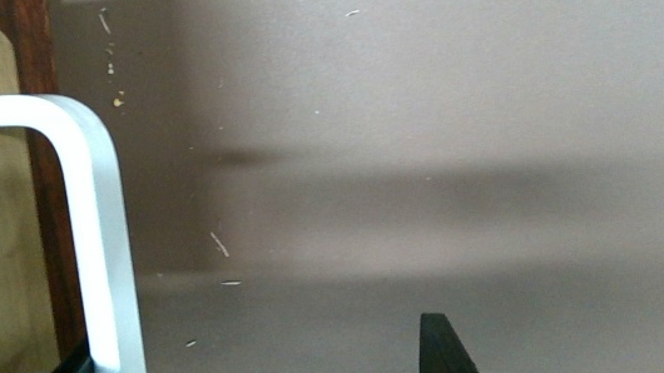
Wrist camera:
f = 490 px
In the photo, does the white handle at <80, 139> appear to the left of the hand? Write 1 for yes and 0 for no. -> 1
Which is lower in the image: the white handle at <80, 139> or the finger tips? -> the finger tips
